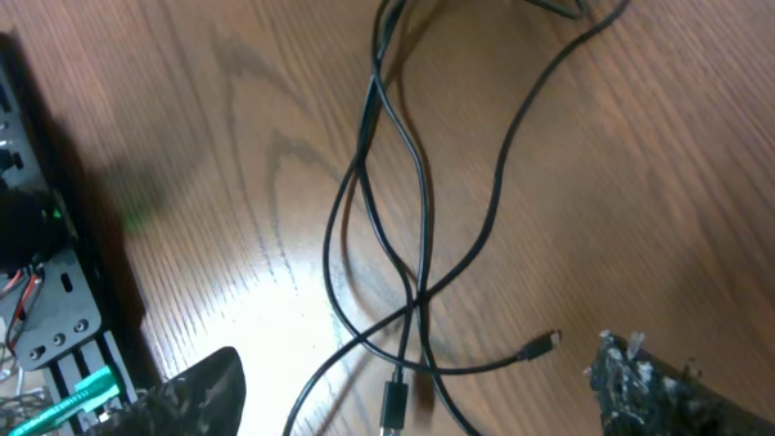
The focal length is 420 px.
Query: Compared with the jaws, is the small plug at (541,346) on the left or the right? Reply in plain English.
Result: To reach the small plug at (541,346), the hand has to go right.
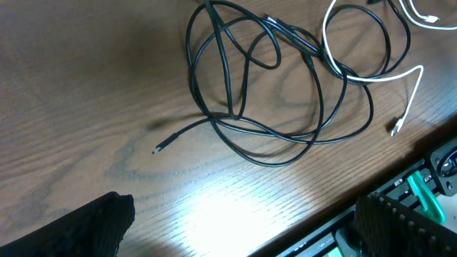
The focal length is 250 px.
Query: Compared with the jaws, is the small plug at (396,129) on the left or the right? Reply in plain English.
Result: To reach the small plug at (396,129), the hand has to go right.
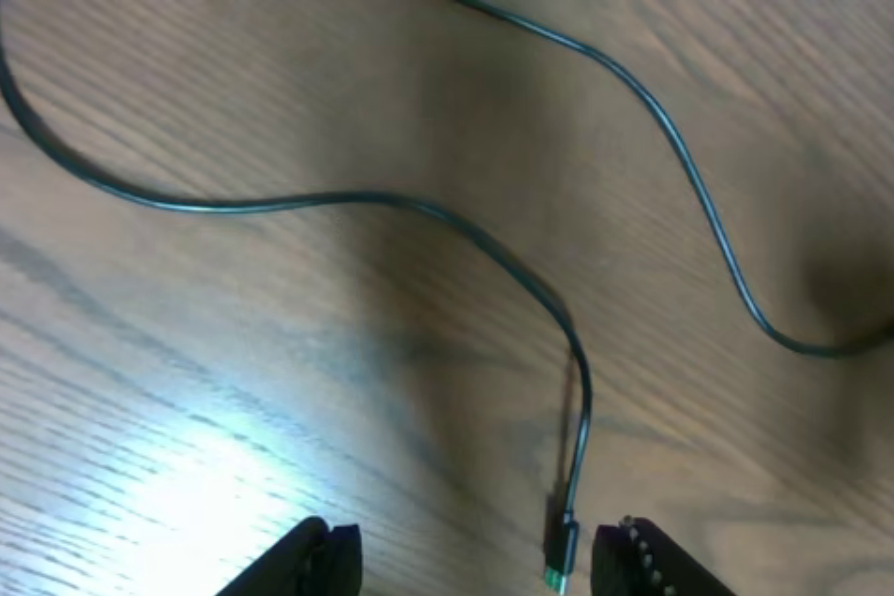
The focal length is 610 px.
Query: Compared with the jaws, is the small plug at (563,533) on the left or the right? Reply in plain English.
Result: To reach the small plug at (563,533), the hand has to go right.
